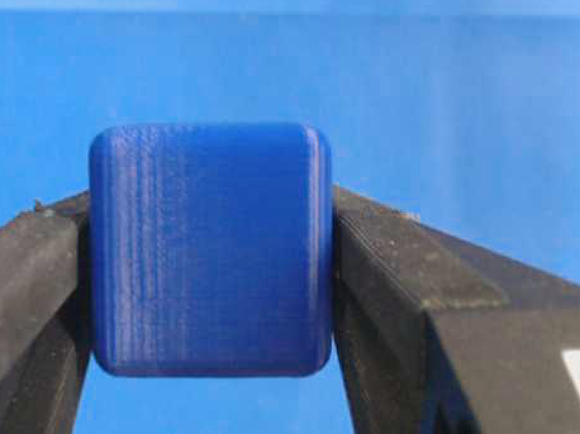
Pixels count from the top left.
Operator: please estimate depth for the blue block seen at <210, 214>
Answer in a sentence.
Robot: The camera is 12.6 cm from the blue block seen at <210, 214>.
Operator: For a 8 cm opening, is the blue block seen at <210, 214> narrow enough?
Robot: Yes.
